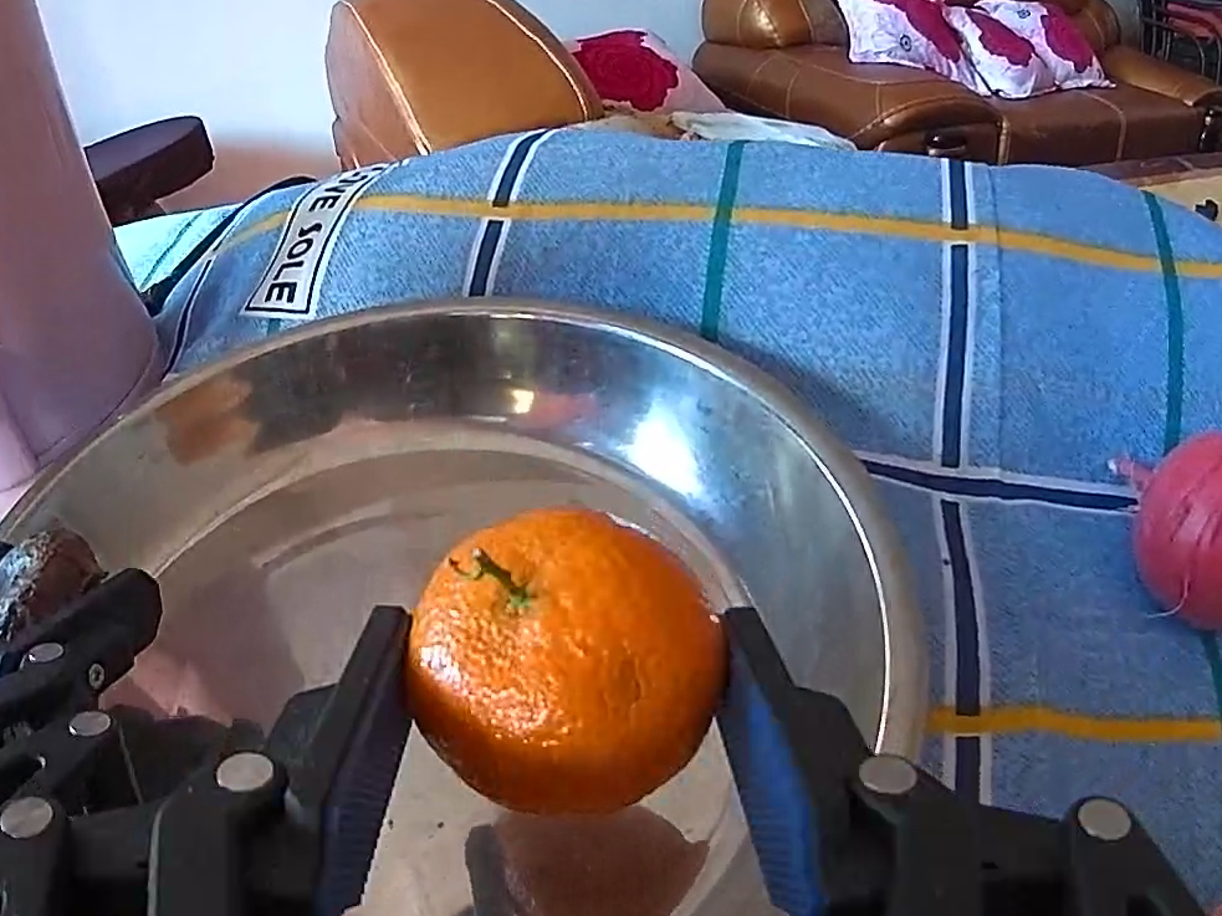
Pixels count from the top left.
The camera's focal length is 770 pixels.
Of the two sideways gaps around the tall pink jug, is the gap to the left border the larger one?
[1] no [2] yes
[1]
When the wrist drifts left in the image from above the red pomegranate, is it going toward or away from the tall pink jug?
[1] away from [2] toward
[2]
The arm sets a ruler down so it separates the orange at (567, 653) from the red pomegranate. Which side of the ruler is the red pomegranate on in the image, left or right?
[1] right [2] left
[1]
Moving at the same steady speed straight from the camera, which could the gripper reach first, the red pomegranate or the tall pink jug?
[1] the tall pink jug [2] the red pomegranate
[2]
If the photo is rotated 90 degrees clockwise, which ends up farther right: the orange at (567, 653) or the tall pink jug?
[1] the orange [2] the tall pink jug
[2]
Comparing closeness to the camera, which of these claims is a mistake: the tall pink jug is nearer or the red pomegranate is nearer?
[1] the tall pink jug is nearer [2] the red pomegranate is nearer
[1]
